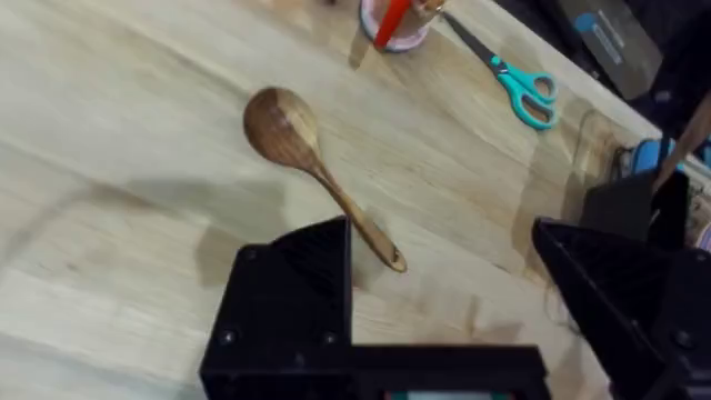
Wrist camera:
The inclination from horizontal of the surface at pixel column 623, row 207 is 78°.
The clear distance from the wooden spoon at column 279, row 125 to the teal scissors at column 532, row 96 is 9.3 in.
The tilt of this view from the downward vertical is 23°.
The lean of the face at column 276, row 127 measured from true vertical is 87°.
